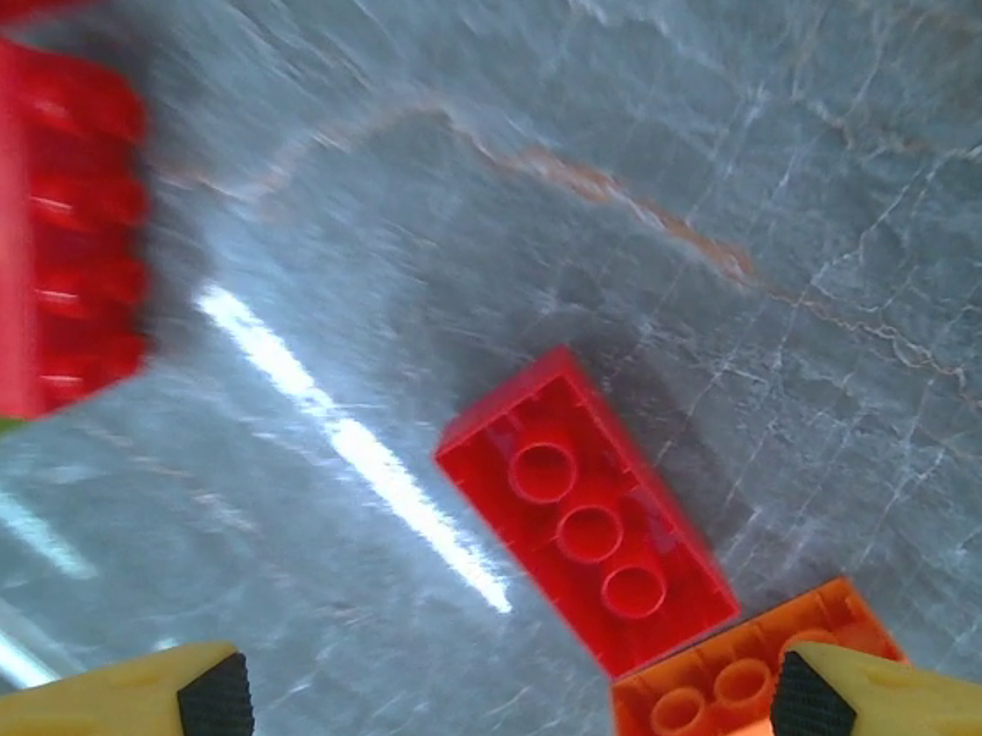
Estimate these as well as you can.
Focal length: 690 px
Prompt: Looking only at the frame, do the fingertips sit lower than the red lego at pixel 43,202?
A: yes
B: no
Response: A

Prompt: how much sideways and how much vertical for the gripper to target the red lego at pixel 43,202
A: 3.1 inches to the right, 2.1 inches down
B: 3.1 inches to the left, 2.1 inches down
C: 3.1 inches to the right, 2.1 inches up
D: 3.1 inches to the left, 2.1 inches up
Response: D

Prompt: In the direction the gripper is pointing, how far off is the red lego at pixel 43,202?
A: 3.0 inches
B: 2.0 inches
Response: B

